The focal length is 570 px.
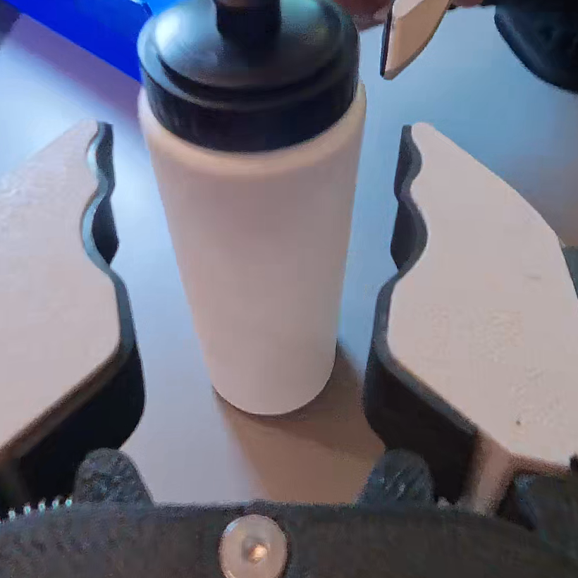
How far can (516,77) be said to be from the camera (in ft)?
1.41

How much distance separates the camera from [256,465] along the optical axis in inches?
12.11

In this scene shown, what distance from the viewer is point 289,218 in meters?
0.17

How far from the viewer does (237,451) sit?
31.0 centimetres

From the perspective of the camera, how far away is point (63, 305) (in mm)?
79

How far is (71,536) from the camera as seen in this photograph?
56 mm
